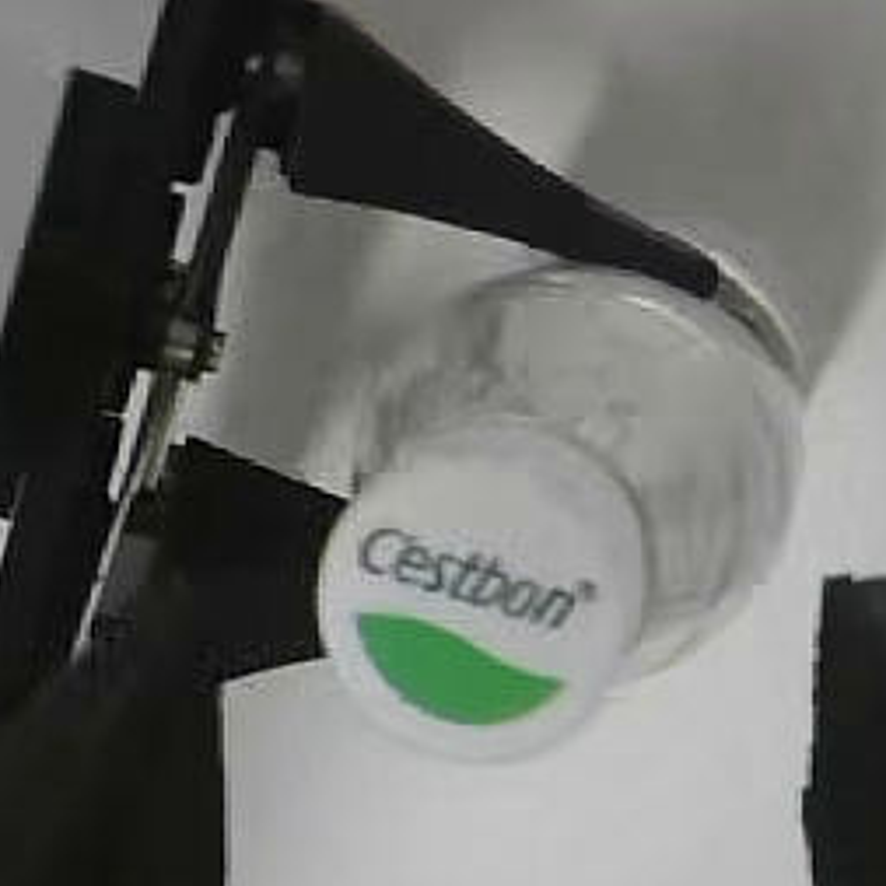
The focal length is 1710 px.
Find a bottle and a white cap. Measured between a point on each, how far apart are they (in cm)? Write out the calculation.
Bottle: at (579, 450), depth ≈ 18.2 cm
White cap: at (485, 558), depth ≈ 17.6 cm
Gap in the image plane ≈ 1.5 cm
Depth gap = 18.2 - 17.6 = 0.6 cm
Distance = √(gap in the image plane² + depth gap²) = √(1.5² + 0.6²) = 1.6 cm
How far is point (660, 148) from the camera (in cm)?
33.9
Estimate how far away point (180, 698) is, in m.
0.10
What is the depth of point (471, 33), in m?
0.34
